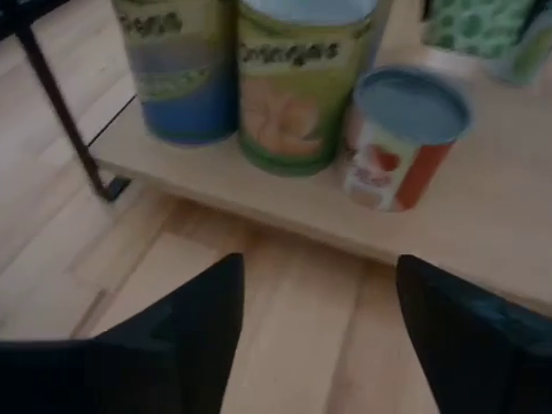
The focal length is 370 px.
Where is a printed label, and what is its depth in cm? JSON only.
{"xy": [269, 56], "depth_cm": 17.4}
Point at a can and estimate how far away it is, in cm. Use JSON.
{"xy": [409, 119], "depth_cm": 20.9}
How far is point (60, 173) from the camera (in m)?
0.271
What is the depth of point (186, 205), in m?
0.267
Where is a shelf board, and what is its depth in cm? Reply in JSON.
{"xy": [533, 217], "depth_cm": 24.9}
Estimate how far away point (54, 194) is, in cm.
25.9
